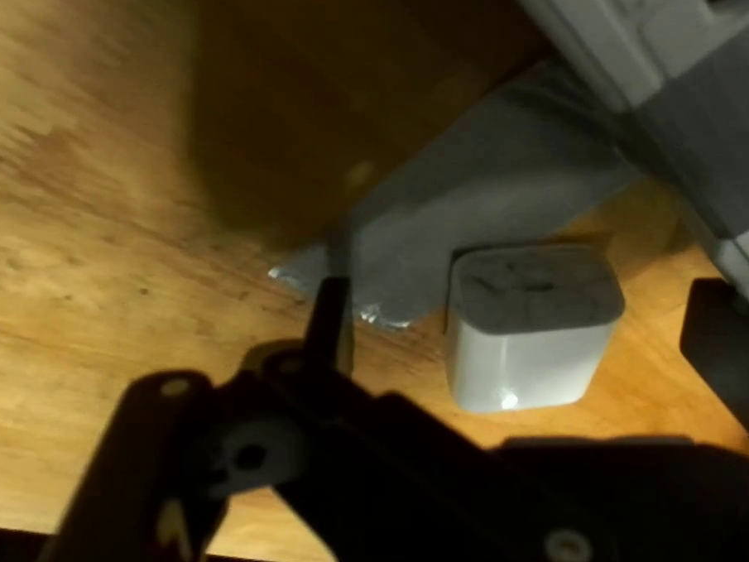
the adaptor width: 44 mm
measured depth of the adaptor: 158 mm
